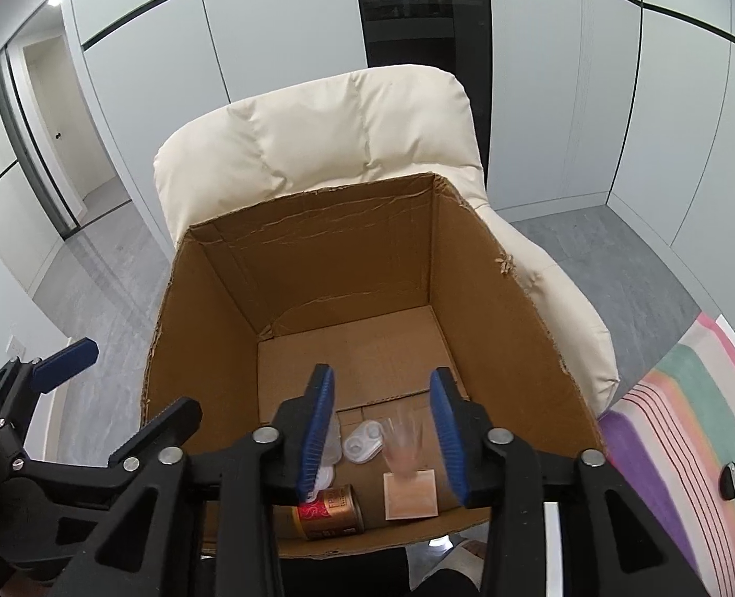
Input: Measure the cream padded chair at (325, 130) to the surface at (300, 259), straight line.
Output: about 215 mm
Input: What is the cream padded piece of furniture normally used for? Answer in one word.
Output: Sitting
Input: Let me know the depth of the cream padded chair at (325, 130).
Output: about 432 mm
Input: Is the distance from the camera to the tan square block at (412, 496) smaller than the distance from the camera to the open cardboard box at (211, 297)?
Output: yes
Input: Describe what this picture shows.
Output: A black gripper with blue pads is held over an open cardboard box containing a few small items, including a red and gold can, with the box resting on a cream padded chair in a room with white cabinets.
